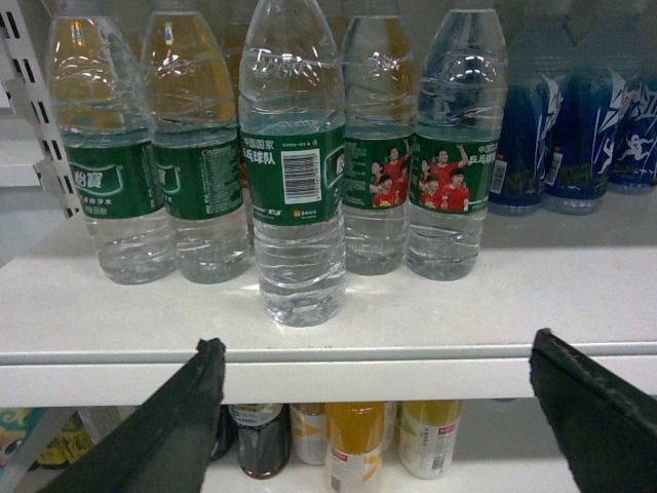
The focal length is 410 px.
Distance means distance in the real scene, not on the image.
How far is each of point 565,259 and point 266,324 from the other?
10.92 inches

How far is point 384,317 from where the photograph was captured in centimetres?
30.2

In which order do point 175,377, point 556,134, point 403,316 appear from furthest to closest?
point 556,134 → point 403,316 → point 175,377

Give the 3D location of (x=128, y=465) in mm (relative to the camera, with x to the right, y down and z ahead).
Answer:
(-32, 33, 63)

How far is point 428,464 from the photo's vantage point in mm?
473

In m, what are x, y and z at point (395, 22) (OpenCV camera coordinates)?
(0.040, -0.161, 0.278)

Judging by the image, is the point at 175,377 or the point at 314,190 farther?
the point at 314,190

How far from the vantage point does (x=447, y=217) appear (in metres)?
0.315

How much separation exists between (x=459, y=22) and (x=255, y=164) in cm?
16.7

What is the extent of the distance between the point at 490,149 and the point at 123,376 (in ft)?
0.966

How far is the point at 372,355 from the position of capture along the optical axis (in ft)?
0.899

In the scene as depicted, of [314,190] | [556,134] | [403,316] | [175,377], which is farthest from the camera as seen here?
[556,134]

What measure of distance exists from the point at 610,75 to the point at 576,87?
0.095 feet

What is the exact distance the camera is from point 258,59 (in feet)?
0.710

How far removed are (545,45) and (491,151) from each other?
18.2cm

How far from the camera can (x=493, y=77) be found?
275mm

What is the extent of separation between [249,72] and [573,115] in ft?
1.181

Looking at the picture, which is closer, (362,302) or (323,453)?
(362,302)

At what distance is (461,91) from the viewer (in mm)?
277

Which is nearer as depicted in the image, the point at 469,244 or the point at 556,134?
the point at 469,244

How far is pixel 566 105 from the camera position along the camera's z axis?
422 millimetres

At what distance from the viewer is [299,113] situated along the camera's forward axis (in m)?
0.221

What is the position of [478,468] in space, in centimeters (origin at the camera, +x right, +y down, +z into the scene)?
(17.7, 26.5, 51.0)
